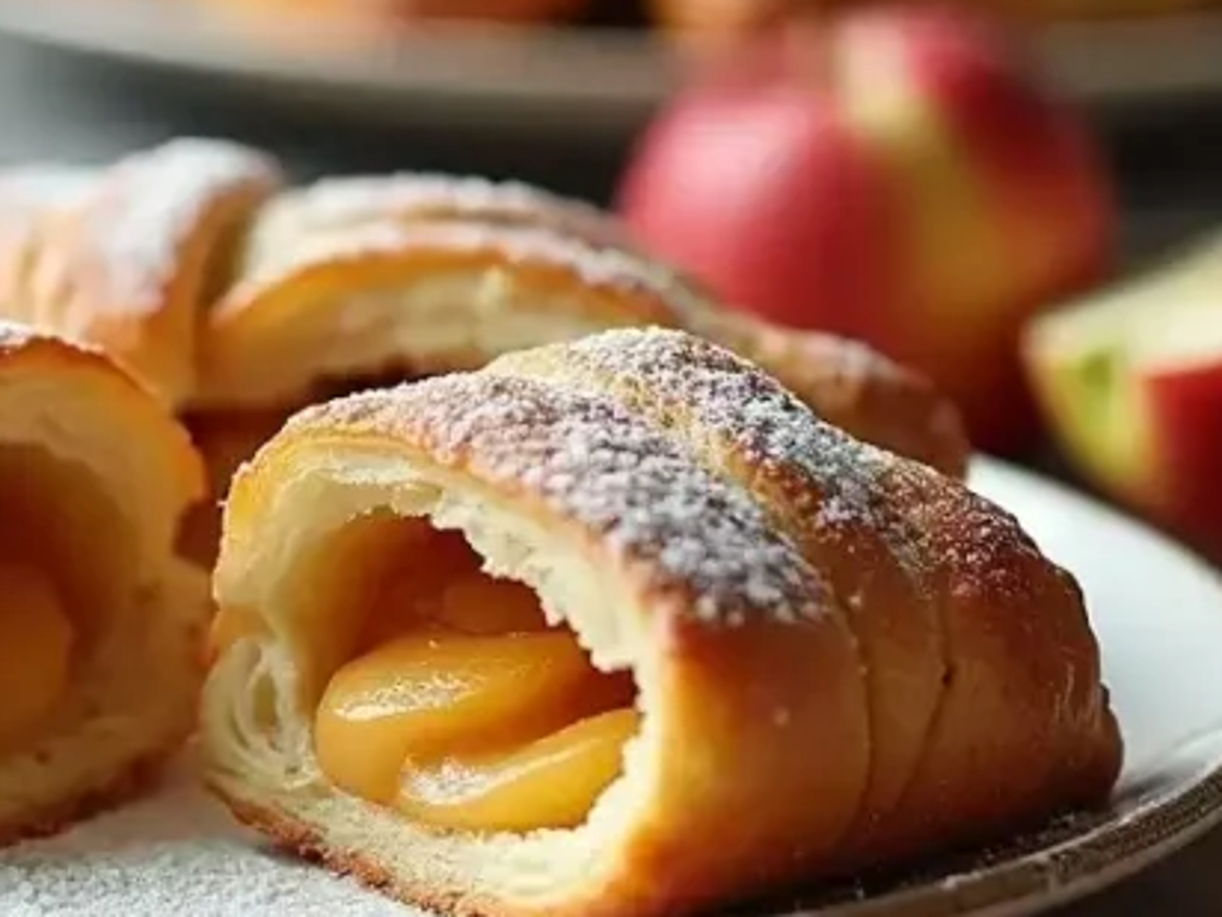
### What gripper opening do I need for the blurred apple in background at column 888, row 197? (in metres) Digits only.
0.067

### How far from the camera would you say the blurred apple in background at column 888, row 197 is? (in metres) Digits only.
0.933

